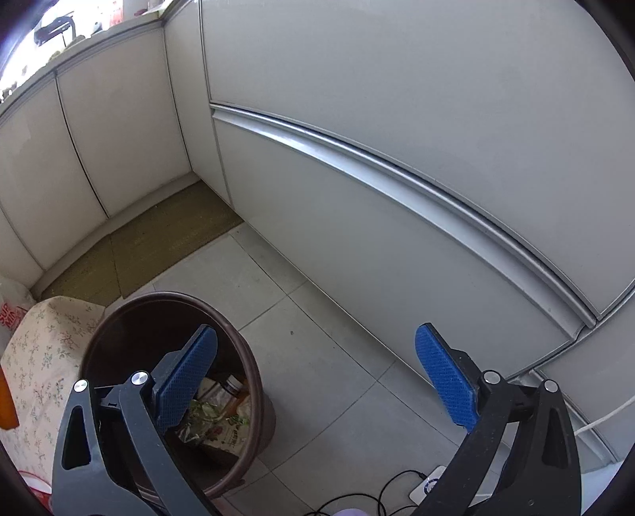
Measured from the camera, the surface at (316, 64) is 19.6 cm away.
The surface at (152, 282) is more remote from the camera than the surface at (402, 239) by 35.5 cm.
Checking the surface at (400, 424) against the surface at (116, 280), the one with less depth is the surface at (400, 424).
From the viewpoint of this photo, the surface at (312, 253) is 43.2 cm away.
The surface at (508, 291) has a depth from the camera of 16.9 cm.
